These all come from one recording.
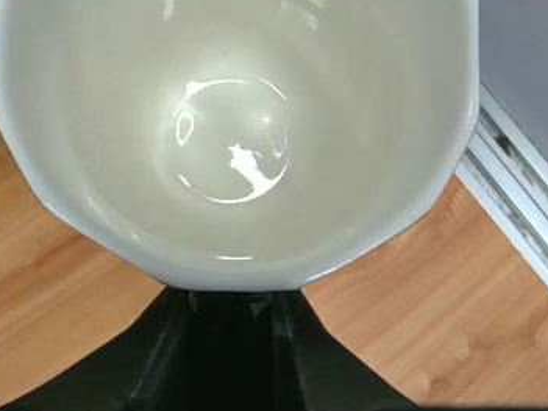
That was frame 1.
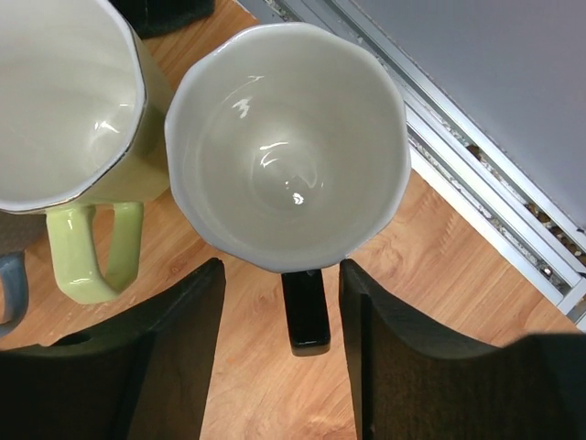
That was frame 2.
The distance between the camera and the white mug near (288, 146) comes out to 5.3 inches.
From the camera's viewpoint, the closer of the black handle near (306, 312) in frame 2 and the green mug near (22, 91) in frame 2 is the black handle.
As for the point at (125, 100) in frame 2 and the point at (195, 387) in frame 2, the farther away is the point at (125, 100) in frame 2.
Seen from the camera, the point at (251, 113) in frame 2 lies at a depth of 5.0 inches.
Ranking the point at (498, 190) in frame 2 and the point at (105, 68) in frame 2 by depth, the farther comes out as the point at (498, 190) in frame 2.
